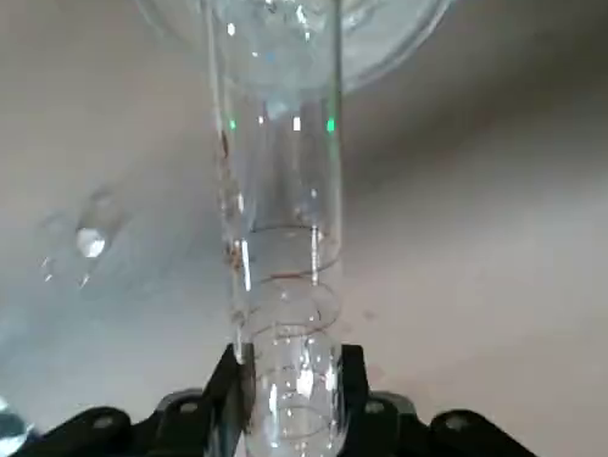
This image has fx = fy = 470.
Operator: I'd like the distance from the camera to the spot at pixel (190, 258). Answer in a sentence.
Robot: It's 46.1 centimetres away.
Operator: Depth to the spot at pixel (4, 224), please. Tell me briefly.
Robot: Estimated at 45.3 centimetres.
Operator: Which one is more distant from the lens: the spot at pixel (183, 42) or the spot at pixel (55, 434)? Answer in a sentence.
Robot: I'd go with the spot at pixel (183, 42).
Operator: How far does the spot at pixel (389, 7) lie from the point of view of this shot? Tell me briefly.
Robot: Somewhere near 22.3 centimetres.
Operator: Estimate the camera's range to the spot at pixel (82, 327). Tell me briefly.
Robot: Close to 51.1 centimetres.
